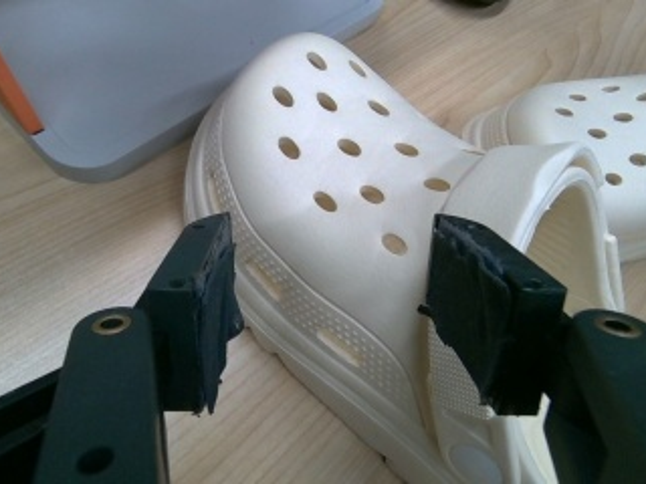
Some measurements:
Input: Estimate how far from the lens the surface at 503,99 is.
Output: It's 309 millimetres away.
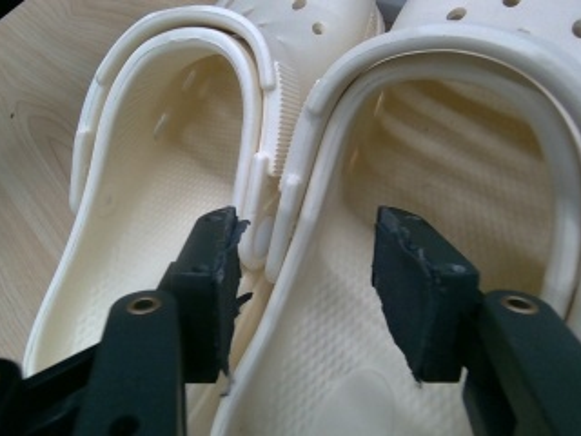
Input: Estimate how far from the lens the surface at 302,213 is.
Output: It's 124 millimetres away.
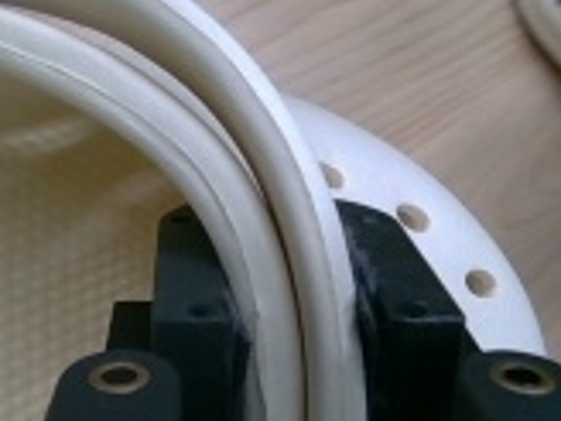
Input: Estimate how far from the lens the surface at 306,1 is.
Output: It's 311 millimetres away.
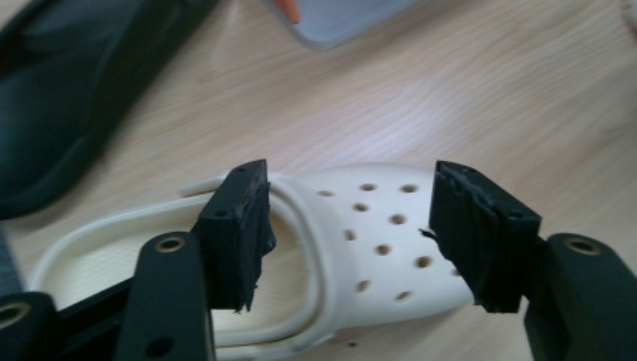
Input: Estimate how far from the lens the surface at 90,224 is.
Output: It's 213 millimetres away.
